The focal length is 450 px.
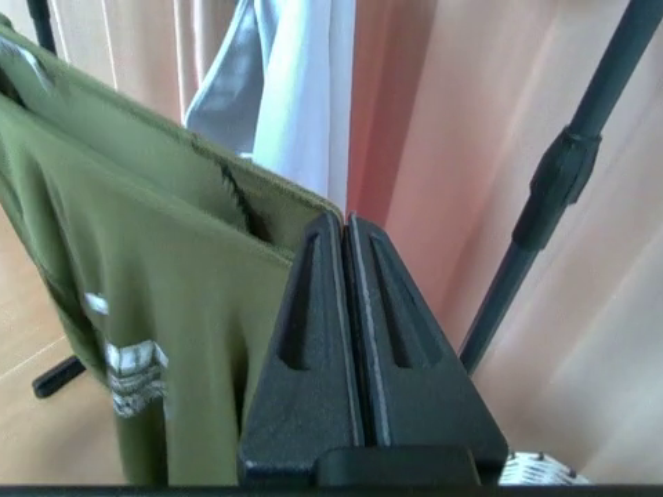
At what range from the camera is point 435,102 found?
0.521m

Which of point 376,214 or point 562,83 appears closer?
point 562,83

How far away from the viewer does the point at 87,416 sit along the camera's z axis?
3.062ft

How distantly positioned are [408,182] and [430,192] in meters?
0.030

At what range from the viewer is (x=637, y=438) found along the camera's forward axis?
2.195ft

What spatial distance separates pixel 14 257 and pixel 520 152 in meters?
1.345

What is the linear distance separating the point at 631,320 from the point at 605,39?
1.124ft

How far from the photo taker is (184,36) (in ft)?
2.131

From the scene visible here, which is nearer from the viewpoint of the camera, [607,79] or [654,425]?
[607,79]

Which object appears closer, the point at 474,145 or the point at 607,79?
the point at 607,79

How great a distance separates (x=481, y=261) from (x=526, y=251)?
0.280 meters

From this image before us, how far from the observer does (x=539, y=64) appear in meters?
0.464

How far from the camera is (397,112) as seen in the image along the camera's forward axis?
0.544 metres

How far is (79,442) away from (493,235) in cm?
89.0

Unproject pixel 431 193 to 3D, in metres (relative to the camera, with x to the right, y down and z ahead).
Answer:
(0.127, -0.070, 0.581)

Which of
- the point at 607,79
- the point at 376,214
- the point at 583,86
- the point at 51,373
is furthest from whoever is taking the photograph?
the point at 51,373

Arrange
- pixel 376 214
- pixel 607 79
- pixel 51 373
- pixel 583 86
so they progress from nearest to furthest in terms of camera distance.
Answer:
pixel 607 79 → pixel 583 86 → pixel 376 214 → pixel 51 373

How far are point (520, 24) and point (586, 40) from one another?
0.207 ft

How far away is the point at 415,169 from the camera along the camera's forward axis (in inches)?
22.40

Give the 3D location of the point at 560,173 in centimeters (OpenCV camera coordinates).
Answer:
(14.7, -4.8, 29.5)

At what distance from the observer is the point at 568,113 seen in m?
0.473

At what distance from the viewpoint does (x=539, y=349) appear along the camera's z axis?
66.6cm

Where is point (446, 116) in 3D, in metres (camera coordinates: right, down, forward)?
(0.133, -0.152, 0.526)
